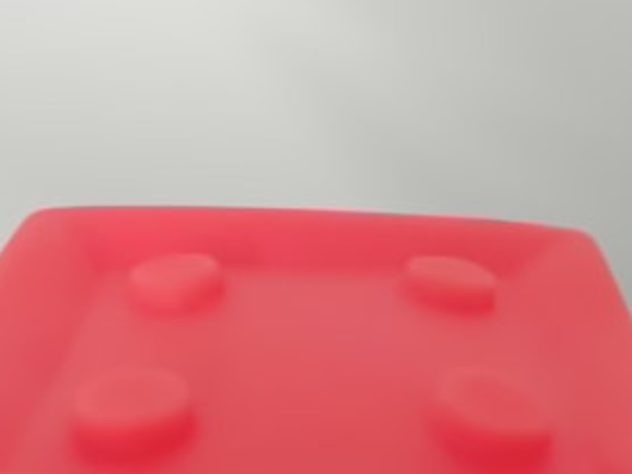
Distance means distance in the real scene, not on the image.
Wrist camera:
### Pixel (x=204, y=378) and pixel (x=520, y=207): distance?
6.9 in

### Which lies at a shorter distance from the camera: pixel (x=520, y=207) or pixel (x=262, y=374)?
pixel (x=262, y=374)

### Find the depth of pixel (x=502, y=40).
9.2 in

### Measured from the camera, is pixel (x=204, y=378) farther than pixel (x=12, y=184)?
no

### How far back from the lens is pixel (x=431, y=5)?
9.1 in

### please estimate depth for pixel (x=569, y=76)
9.3 in

